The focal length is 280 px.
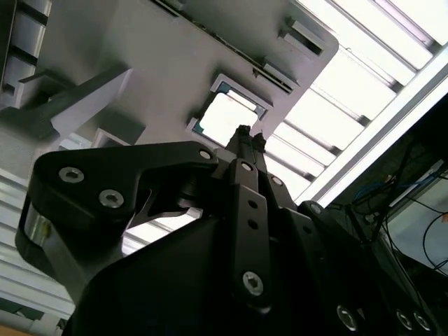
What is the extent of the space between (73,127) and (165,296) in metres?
0.157

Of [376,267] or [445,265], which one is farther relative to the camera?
[445,265]

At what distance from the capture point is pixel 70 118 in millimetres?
170

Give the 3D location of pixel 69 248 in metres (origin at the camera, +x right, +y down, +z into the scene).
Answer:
(-0.037, 0.020, 0.067)

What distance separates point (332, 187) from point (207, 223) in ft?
0.853

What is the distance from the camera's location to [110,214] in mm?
70

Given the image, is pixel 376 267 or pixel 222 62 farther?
pixel 222 62

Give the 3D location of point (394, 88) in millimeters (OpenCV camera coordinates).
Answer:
(158, -72, 253)

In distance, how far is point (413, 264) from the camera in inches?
58.80

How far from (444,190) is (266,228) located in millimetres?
1377

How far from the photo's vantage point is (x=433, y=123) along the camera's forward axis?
1076 millimetres

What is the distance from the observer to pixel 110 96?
236 millimetres

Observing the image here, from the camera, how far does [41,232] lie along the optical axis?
0.076m

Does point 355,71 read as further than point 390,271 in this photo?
No

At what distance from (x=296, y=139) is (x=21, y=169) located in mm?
231

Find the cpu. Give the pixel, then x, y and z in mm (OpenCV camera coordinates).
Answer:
[228, 119], at (5, -43, 253)

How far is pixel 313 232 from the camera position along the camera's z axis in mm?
95

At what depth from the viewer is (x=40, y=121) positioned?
0.456 ft
